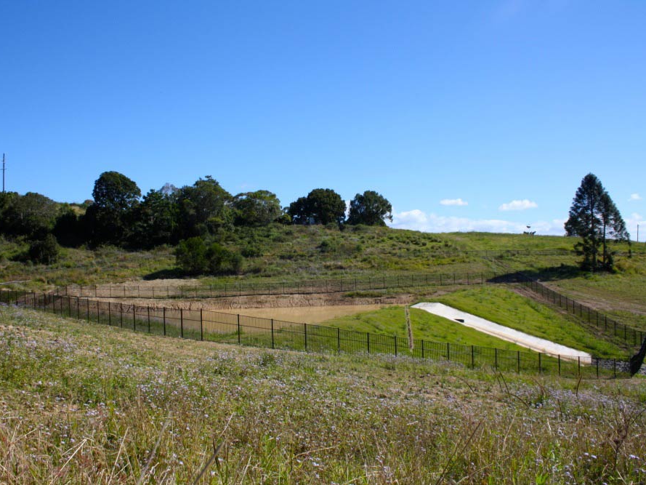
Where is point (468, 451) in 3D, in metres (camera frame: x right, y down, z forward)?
(1.20, 1.73, 3.98)

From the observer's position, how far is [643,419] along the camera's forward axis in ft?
21.8

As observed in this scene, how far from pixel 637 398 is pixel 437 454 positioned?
12.7 metres

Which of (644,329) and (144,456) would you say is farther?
(644,329)

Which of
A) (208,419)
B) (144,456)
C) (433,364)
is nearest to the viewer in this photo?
(144,456)

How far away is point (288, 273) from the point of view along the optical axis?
67753mm

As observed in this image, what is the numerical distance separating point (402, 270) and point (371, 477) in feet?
224

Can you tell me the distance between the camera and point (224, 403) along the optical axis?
7.07 m

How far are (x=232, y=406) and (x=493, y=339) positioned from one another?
3379 centimetres

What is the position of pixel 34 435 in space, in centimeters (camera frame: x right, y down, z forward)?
(-240, 160, 388)

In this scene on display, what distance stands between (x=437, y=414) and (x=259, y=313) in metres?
34.4

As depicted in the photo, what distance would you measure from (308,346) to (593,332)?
30602mm

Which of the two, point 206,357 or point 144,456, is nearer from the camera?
point 144,456

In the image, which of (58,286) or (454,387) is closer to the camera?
(454,387)

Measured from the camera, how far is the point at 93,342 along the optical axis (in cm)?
1696

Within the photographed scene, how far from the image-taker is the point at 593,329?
146ft

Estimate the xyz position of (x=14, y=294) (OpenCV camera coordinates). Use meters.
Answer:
(-23.21, 3.89, 35.09)

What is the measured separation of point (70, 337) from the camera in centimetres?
1697

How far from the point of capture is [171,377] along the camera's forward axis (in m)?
9.78

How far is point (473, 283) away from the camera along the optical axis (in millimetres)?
62585

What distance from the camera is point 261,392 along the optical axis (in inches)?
360

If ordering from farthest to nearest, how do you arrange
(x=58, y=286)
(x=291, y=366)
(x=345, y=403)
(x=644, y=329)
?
1. (x=58, y=286)
2. (x=644, y=329)
3. (x=291, y=366)
4. (x=345, y=403)

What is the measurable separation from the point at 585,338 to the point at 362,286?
981 inches
